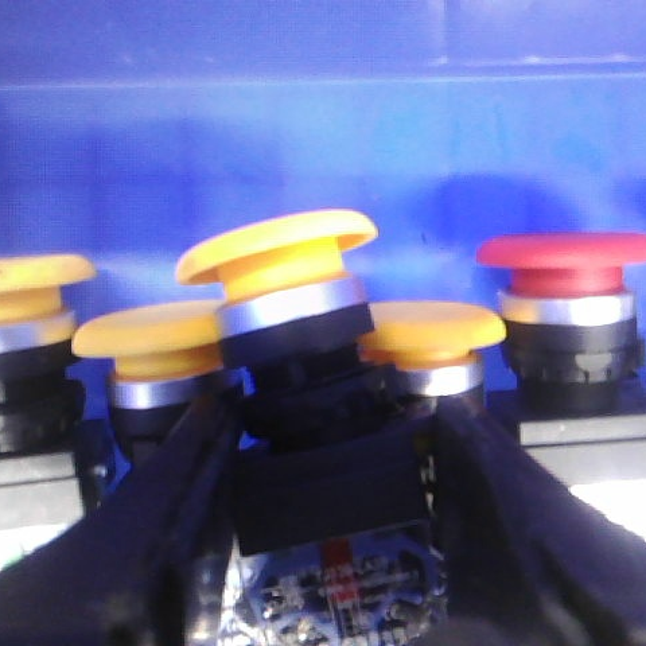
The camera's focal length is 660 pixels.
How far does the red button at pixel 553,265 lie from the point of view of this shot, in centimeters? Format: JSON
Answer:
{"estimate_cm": 13.5}
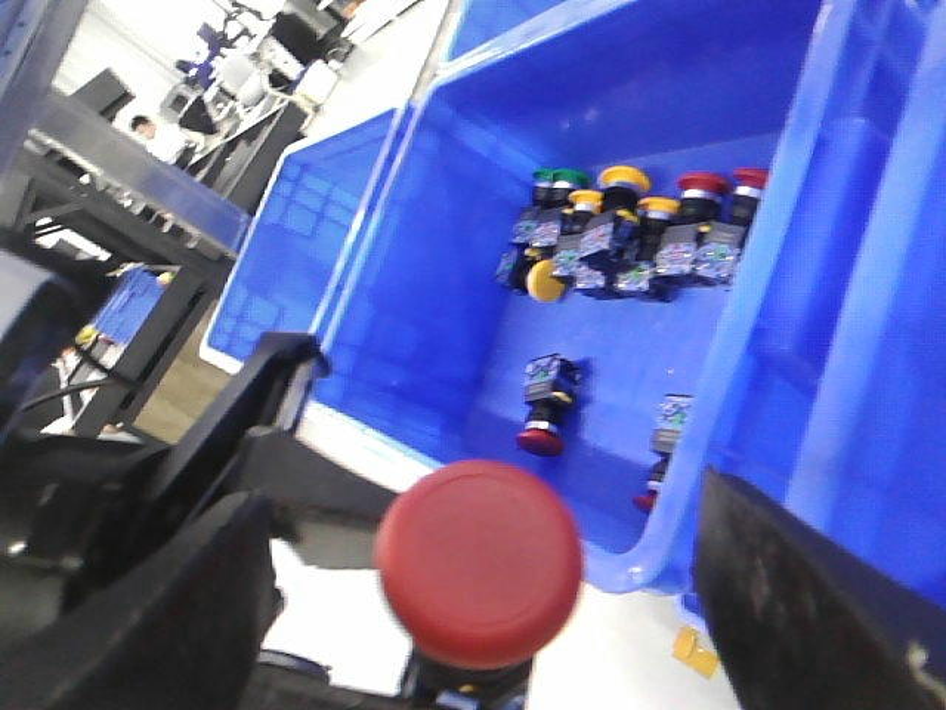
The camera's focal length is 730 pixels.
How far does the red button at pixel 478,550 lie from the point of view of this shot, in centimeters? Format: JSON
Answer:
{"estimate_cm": 13.3}
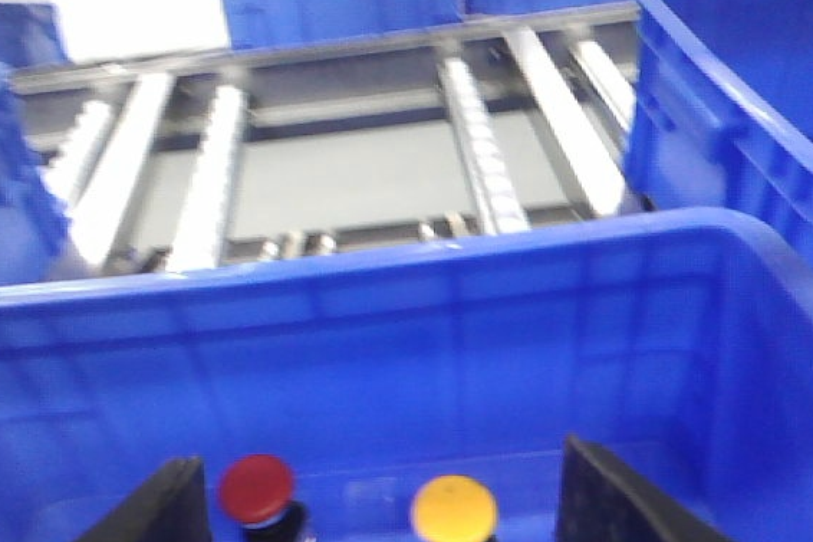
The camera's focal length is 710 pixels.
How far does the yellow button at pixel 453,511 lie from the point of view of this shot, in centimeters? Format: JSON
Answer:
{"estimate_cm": 33.2}
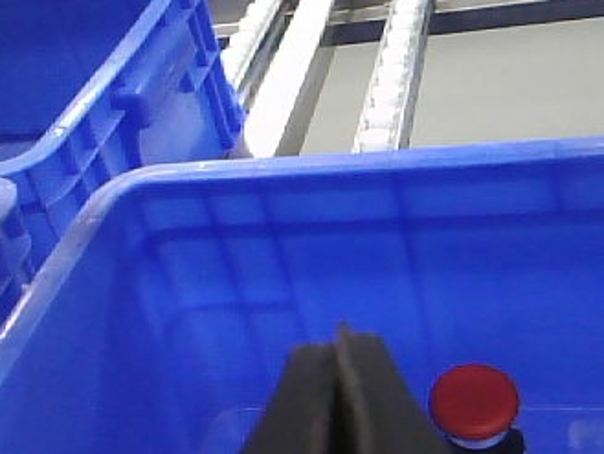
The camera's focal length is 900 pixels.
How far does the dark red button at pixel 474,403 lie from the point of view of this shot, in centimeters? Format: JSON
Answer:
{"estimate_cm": 39.3}
